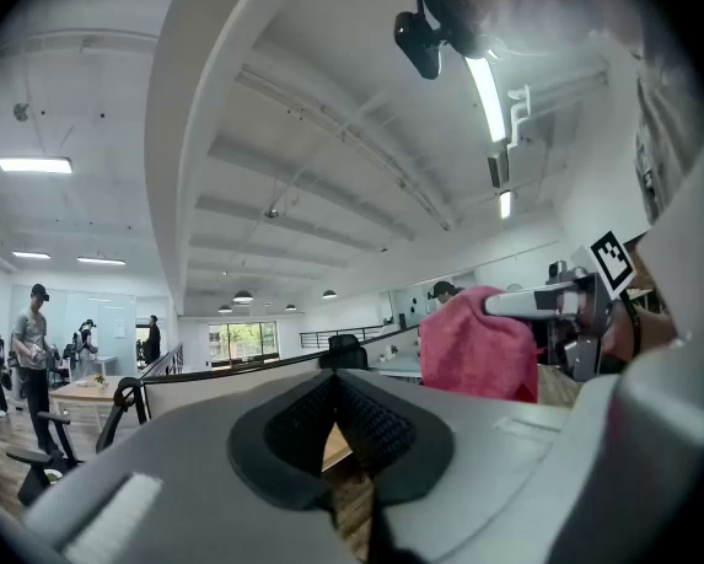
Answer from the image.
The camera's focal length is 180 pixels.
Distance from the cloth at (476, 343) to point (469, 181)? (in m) 4.33 m
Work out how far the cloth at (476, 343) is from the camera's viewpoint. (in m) 0.18 m
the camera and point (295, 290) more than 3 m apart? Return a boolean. true
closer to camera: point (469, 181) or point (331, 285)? point (469, 181)
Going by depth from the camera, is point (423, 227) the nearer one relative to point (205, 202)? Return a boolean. false
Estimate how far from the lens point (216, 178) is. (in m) 2.24 m
